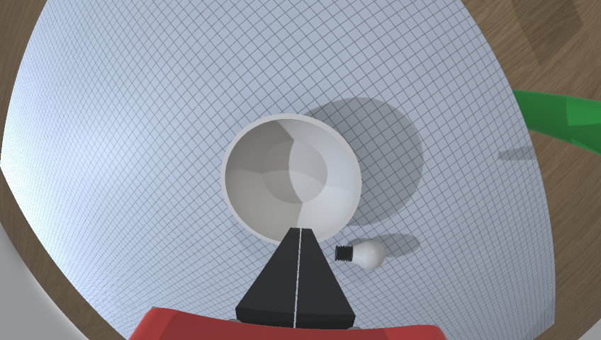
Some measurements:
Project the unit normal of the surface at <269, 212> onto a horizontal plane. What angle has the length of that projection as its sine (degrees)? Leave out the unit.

46

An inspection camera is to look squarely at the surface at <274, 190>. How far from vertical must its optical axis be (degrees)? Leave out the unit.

1

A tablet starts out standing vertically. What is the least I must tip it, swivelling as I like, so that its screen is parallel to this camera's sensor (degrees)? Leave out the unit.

71

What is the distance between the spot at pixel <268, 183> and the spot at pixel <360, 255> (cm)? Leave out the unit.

11

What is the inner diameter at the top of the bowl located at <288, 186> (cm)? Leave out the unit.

11

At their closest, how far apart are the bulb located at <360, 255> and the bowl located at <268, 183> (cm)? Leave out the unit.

3

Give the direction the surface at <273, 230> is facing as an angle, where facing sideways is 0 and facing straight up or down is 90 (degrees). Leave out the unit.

24

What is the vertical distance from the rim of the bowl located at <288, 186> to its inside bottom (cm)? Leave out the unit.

3

